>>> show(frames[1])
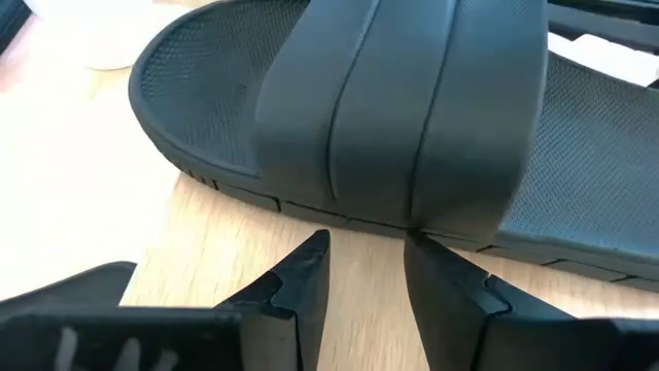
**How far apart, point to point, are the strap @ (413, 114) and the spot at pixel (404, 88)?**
About 0.7 cm.

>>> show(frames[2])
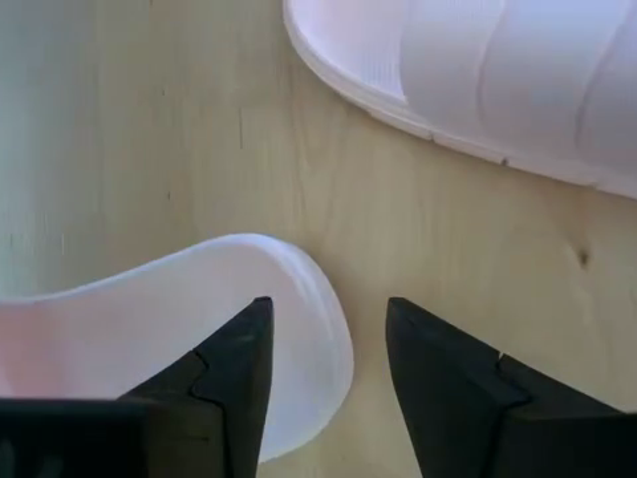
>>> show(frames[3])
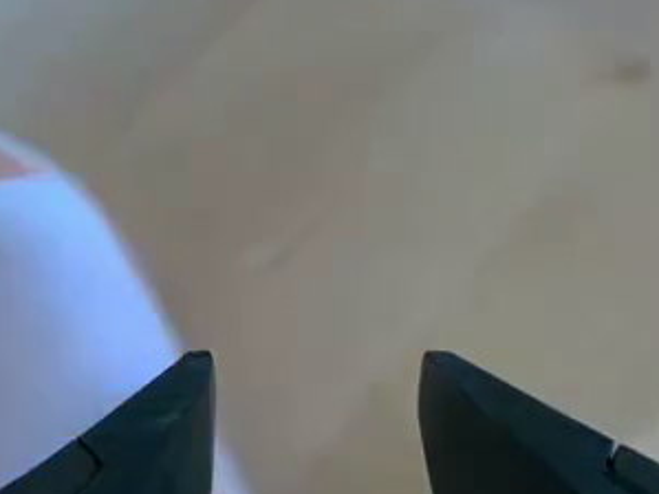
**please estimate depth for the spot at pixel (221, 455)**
About 15.5 cm.

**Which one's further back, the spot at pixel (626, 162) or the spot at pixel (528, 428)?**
The spot at pixel (626, 162).

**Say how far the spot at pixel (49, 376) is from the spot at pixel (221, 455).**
About 4.4 cm.

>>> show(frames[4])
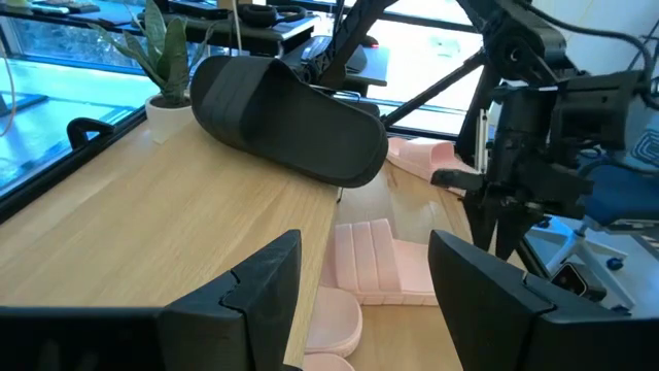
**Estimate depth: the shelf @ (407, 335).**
About 36.6 cm.

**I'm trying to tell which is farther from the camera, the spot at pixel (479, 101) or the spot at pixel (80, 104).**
The spot at pixel (80, 104).

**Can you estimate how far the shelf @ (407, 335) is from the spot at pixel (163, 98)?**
About 59.8 cm.

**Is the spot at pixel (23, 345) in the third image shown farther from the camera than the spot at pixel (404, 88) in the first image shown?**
Yes.

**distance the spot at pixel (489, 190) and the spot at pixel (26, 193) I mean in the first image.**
About 34.2 cm.

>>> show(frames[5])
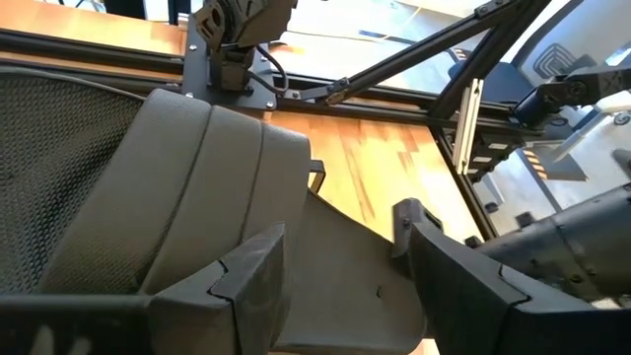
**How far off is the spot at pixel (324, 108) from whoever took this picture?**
About 48.8 cm.

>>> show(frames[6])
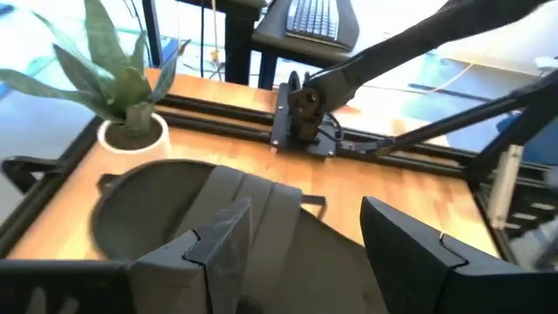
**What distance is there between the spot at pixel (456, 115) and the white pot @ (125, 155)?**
About 52.6 cm.

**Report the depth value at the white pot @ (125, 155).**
About 40.0 cm.

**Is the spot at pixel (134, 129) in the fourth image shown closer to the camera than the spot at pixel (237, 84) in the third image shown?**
No.

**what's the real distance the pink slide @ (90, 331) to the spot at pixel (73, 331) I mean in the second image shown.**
About 0.8 cm.

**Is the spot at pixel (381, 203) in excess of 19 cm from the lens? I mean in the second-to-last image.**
Yes.

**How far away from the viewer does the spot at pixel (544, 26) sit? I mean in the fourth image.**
About 36.2 cm.

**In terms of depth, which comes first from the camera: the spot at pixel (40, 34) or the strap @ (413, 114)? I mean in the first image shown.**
The strap @ (413, 114).

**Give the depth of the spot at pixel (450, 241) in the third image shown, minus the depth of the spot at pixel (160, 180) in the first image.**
-10.9 cm.

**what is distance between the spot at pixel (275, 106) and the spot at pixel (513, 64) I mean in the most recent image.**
About 306.9 cm.

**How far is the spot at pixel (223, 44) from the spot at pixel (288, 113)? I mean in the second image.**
About 4.5 cm.

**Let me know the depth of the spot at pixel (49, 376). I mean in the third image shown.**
About 15.8 cm.

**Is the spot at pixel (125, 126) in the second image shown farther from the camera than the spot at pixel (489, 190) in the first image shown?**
Yes.

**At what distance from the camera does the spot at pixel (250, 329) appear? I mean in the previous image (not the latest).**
About 6.9 cm.

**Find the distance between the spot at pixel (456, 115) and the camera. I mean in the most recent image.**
About 47.1 cm.

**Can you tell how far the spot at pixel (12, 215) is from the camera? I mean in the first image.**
About 25.8 cm.

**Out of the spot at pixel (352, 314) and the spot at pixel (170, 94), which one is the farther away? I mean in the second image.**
The spot at pixel (170, 94).

